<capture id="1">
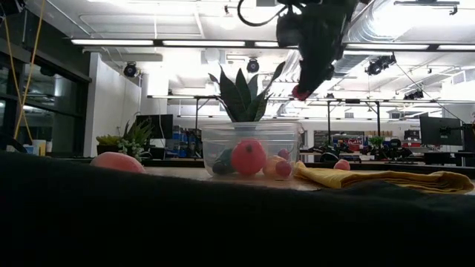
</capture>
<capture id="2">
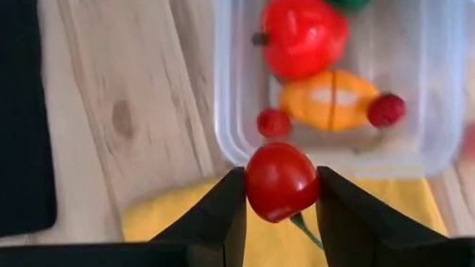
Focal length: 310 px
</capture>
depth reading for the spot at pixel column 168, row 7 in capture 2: 25.8 centimetres.
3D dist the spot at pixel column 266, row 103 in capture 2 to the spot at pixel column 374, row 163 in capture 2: 10.9 centimetres.
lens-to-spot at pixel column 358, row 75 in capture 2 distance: 22.8 centimetres.
